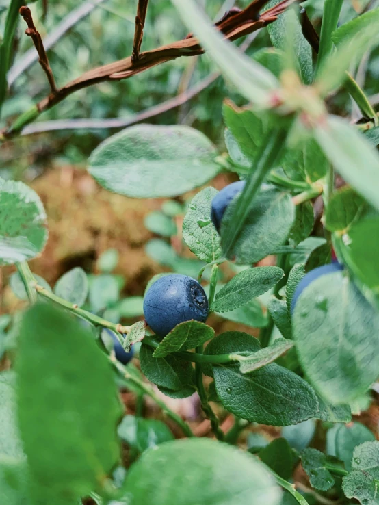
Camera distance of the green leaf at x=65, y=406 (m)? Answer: 0.051 m.
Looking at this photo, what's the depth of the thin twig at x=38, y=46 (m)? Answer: 0.103 m.
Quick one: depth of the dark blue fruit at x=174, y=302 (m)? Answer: 0.084 m.
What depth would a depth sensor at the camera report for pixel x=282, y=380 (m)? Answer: 0.080 m.
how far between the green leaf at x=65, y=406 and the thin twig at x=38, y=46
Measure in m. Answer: 0.070 m.
